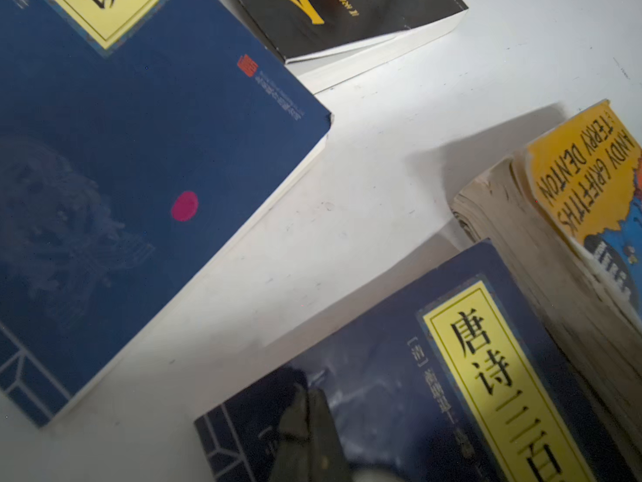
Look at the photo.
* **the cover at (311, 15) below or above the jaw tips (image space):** Above.
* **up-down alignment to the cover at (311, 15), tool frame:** Up: 0.11 m.
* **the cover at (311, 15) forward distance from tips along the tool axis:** 0.10 m.
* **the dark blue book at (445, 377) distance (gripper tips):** 0.05 m.
